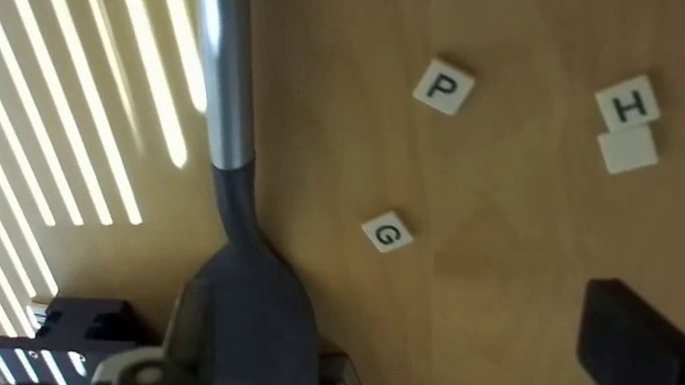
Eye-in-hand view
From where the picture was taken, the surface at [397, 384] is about thirty-nine centimetres away.
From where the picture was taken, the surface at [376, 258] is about thirty-four centimetres away.
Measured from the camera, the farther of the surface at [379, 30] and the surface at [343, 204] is the surface at [343, 204].
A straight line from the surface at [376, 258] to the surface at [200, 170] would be ten centimetres long.
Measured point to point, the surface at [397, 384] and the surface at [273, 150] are sixteen centimetres apart.
